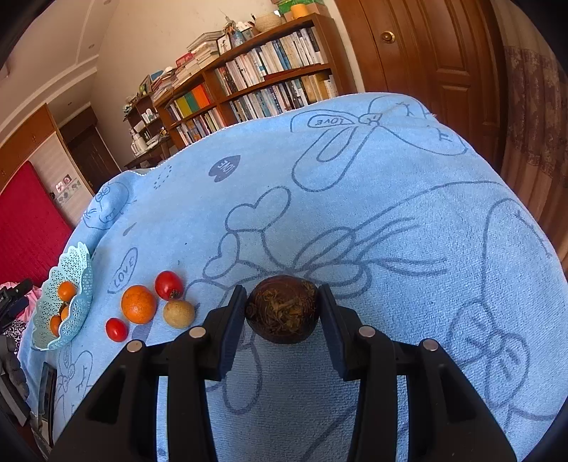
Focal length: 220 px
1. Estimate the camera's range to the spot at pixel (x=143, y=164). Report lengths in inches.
approximately 101.7 inches
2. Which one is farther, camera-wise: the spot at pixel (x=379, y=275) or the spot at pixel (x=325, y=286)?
the spot at pixel (x=379, y=275)
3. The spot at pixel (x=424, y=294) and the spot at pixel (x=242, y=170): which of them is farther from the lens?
the spot at pixel (x=242, y=170)
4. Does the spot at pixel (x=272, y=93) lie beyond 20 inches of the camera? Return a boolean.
true
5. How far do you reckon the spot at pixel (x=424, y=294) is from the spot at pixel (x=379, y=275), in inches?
approximately 1.4 inches
